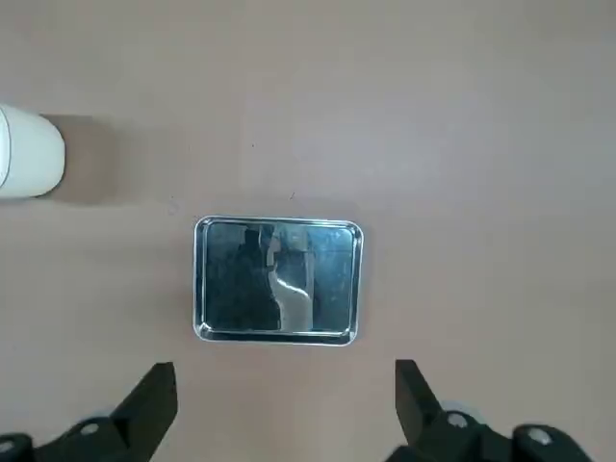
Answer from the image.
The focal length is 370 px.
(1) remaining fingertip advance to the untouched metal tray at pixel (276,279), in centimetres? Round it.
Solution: About 44 cm.
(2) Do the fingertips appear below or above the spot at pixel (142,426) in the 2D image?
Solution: Above.
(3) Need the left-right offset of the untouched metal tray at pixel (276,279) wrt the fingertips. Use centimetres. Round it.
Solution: Left: 5 cm.
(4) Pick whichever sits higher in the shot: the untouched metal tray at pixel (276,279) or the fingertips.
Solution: The untouched metal tray at pixel (276,279).
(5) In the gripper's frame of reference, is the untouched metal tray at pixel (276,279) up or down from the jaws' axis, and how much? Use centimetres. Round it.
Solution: Down: 7 cm.
